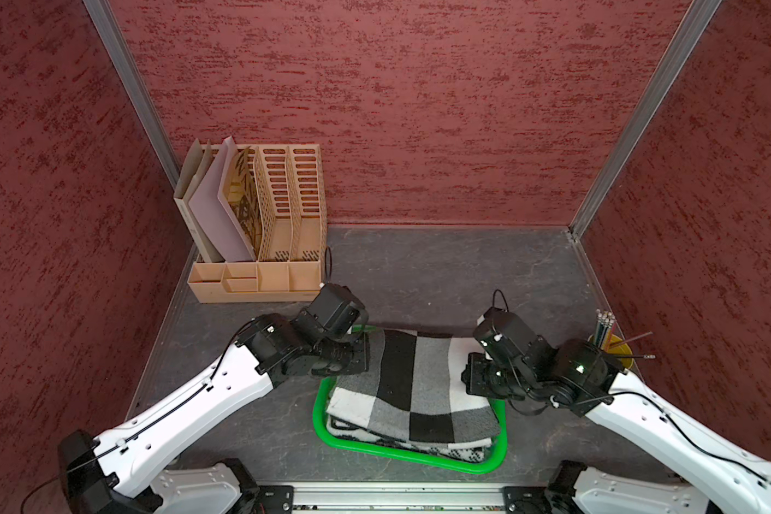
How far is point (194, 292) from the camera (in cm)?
101.2
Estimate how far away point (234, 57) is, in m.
0.873
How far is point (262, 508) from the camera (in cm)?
74.8
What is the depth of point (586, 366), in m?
0.478
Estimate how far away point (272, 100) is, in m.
0.948
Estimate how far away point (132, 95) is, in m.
0.913
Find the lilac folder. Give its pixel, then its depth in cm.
(221, 232), 97.0 cm
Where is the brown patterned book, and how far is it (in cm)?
(241, 189), 102.6 cm
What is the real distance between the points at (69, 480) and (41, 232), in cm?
45.4
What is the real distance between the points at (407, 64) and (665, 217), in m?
0.687
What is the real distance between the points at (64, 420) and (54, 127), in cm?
52.9
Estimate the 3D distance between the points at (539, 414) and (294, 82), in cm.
84.0
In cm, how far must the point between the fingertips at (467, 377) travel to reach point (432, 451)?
16.0
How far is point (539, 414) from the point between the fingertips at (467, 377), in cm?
16.4
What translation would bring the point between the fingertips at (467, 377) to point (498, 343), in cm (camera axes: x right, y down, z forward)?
-0.3, -10.2, -19.0
